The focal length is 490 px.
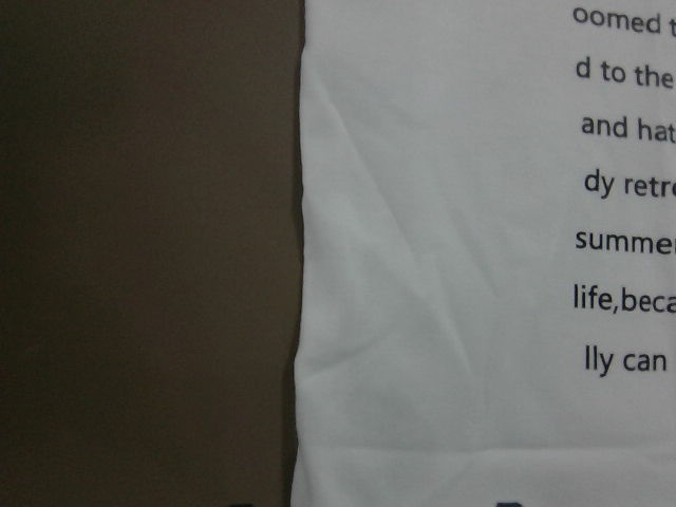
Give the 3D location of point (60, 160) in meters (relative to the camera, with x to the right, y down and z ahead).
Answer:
(-0.089, -0.031, 0.157)

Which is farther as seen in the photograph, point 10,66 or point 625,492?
point 625,492

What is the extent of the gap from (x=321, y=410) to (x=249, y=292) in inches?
1.82

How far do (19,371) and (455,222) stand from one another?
15.1 centimetres

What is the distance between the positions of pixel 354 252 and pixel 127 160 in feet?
0.266

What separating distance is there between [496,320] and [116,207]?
13.6 cm

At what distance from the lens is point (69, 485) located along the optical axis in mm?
151

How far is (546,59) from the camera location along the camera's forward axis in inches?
7.49

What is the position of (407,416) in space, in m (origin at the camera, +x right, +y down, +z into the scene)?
(0.023, 0.055, 0.168)

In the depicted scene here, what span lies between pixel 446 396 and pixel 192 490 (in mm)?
89

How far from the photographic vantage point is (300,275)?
6.62 inches

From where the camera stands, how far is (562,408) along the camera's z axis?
7.06 inches

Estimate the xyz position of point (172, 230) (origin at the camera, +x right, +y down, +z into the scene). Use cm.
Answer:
(-5.5, -0.8, 16.2)

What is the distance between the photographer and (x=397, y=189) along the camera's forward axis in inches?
6.88

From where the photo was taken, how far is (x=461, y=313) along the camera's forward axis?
0.175 meters

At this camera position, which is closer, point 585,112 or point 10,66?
point 10,66

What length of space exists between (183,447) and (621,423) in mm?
158

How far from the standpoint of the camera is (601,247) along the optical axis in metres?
0.188

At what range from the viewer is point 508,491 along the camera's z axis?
17.3 cm

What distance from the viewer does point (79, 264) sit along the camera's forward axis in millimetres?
156
